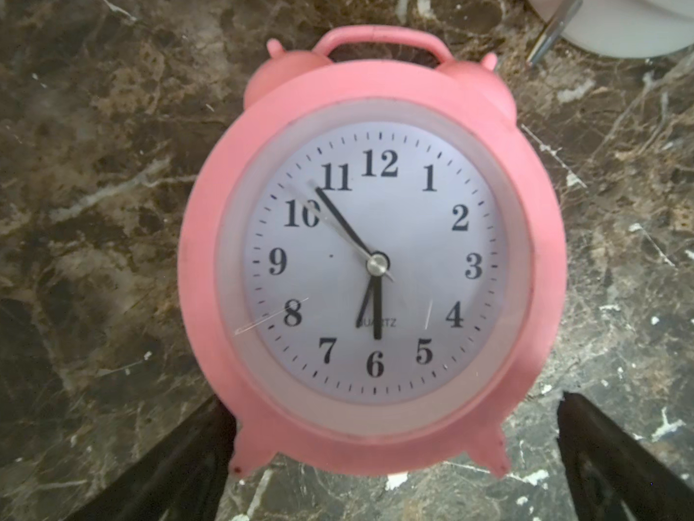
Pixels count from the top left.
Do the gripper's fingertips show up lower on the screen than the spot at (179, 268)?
Yep.
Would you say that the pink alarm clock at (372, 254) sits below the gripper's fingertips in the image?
Nope.
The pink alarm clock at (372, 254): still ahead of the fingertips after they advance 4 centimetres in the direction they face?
Nope.
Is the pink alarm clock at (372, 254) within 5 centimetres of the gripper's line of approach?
Yep.
